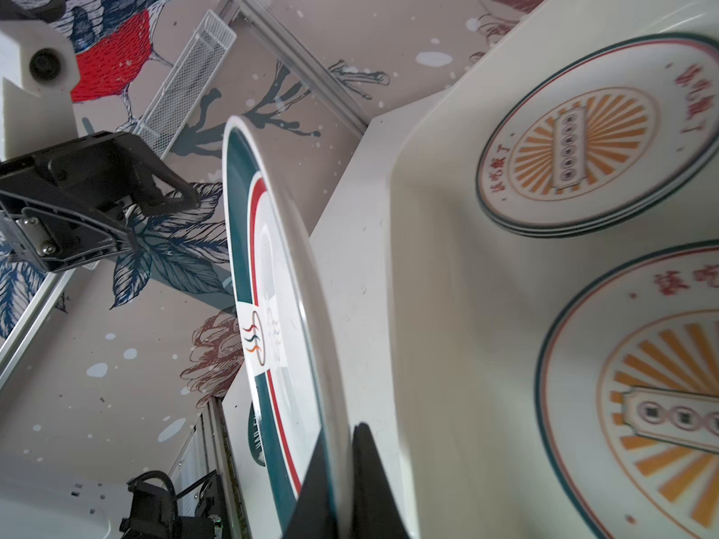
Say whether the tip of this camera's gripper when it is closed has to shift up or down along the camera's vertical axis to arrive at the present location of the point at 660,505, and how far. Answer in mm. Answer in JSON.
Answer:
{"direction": "down", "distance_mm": 65}

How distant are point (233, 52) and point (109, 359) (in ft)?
2.10

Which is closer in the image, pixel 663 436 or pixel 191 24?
pixel 663 436

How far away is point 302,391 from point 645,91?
0.34 meters

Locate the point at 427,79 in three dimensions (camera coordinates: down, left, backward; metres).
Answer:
(-0.326, -0.123, -0.558)

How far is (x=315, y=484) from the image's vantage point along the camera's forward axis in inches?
2.74

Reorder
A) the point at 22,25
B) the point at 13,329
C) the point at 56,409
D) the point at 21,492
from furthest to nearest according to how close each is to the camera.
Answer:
the point at 56,409 > the point at 13,329 > the point at 21,492 > the point at 22,25

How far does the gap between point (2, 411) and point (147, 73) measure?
63.9cm

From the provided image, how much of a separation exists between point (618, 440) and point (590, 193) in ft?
0.56

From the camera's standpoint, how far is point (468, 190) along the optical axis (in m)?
0.38

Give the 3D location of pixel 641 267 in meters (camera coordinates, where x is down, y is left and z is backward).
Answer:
(-0.002, -0.182, -0.205)

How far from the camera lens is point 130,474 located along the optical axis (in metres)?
0.65

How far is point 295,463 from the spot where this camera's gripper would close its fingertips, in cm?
8.8

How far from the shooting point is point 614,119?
26.6 centimetres

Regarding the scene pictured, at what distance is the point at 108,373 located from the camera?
0.60m

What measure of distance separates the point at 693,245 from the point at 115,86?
0.78 meters

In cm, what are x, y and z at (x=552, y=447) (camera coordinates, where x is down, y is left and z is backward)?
(10.4, -12.0, -19.7)

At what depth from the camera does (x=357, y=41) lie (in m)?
0.56

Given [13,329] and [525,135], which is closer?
[525,135]

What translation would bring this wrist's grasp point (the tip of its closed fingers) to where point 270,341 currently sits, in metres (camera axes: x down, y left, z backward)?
(-0.007, 0.050, -0.093)

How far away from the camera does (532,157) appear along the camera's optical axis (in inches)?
12.27

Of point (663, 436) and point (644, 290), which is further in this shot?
point (644, 290)

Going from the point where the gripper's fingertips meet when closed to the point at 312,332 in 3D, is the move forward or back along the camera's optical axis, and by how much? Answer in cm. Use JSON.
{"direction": "back", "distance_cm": 3.4}

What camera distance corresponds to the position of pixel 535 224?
0.27 m

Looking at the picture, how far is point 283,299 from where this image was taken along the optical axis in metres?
0.16

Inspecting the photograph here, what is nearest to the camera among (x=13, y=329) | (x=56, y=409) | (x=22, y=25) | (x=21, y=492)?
(x=22, y=25)
